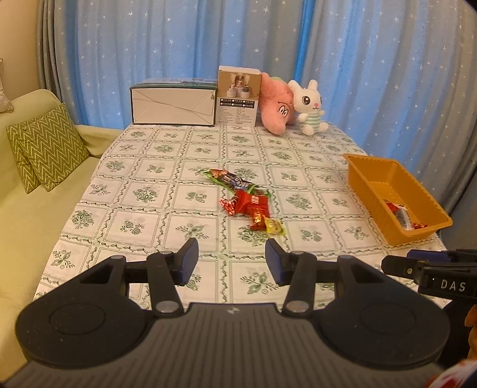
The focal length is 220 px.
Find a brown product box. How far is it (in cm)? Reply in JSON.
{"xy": [237, 84], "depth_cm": 63.1}
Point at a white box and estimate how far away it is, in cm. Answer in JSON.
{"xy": [173, 101], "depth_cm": 62.9}
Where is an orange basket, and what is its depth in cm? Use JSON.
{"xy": [378, 179], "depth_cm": 52.2}
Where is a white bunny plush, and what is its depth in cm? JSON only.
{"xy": [307, 100], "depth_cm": 64.7}
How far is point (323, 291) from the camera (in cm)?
27.6
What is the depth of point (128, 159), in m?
0.492
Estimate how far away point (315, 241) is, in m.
0.353
